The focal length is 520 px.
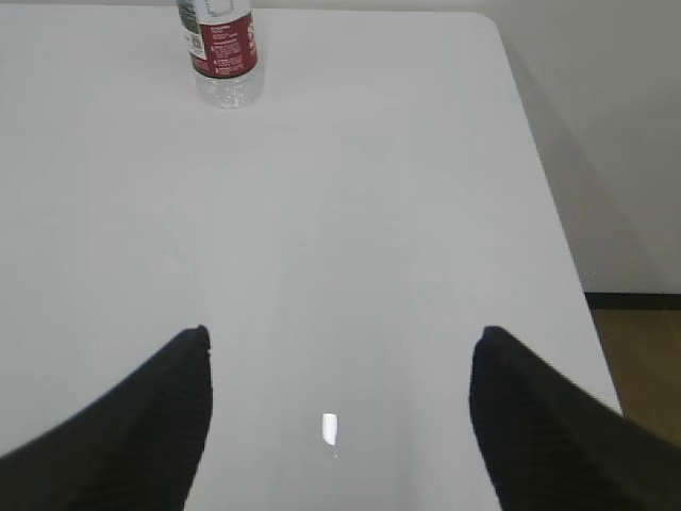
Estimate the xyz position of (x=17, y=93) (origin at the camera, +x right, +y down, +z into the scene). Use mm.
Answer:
(-317, -139, 513)

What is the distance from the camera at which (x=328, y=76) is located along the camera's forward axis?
0.55 m

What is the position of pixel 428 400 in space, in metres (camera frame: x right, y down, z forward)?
(0.055, 0.107, 0.339)

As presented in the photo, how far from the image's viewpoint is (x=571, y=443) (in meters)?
0.08

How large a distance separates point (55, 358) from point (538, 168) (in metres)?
0.41

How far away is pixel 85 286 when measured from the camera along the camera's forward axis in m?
0.39

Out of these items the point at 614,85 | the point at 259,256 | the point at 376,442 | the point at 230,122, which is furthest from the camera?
the point at 614,85

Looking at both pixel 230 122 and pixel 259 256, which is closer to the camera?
pixel 259 256

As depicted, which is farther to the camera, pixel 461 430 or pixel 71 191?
pixel 71 191

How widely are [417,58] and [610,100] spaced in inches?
13.05

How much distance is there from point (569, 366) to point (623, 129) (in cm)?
54.4

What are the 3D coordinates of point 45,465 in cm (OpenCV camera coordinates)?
(-3.9, 3.0, 6.9)

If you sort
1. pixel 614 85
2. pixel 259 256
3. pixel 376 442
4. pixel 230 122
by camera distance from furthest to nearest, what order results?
pixel 614 85 > pixel 230 122 > pixel 259 256 > pixel 376 442

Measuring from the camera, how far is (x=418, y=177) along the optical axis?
460mm

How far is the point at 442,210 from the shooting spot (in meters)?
0.44

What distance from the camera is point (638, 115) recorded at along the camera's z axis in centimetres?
75.0

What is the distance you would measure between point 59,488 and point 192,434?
3.9 centimetres

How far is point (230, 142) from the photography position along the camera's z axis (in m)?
0.48

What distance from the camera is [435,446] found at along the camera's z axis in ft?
1.06

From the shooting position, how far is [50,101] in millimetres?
507

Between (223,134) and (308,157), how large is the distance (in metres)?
0.08

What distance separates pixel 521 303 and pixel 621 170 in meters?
0.57

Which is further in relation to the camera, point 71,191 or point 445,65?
point 445,65
